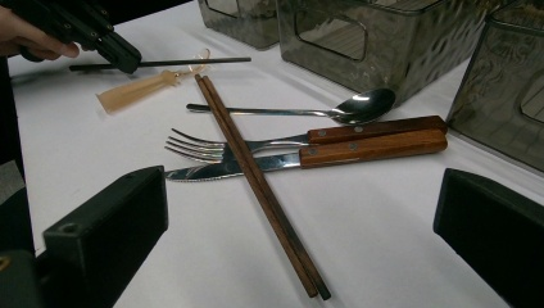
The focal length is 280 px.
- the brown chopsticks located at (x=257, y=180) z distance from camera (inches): 7.3
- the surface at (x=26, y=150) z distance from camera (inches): 10.1
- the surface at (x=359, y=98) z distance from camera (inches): 8.6
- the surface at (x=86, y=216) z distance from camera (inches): 2.5
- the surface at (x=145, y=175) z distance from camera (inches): 3.3
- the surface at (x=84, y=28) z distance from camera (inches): 11.4
